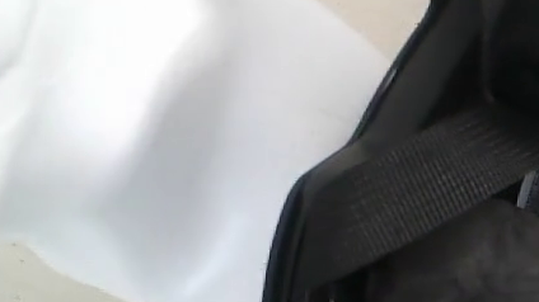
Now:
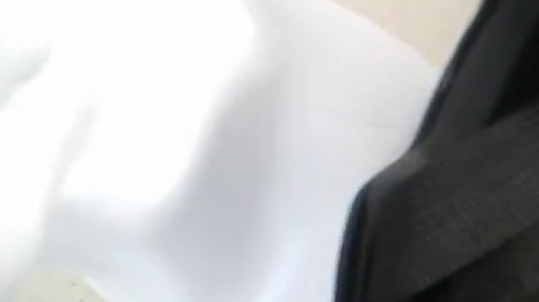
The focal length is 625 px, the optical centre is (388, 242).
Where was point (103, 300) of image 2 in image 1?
[44, 262]
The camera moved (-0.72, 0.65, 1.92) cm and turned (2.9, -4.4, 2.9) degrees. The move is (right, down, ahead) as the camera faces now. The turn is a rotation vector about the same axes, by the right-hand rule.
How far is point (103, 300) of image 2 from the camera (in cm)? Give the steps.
Match in image 1: (44, 262)
Lens distortion: small
Without the rotation = (44, 262) rotated by (-2.9, 4.4, -2.9) degrees = (105, 308)
Disparity in y = 308 − 300 = 8 px, too small to triangulate
Depth by eye ≈ 31.0 cm
